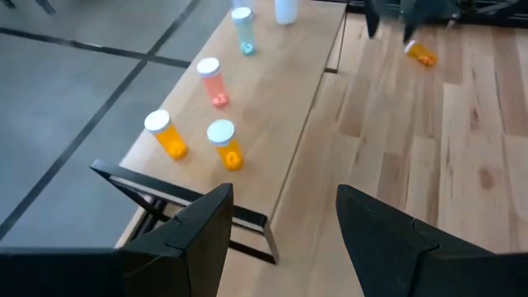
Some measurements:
vertically in the picture, does the pink medicine bottle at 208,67 go down or up to reach the white cap at 220,130?

down

If the gripper wants to line up with the white cap at 220,130, which way should it move laterally?

left

If the gripper wants to line up with the pink medicine bottle, which way should it move laterally?

left

do the fingertips overshoot the white cap at 220,130 when the gripper goes 30 cm forward? True or false?

True.

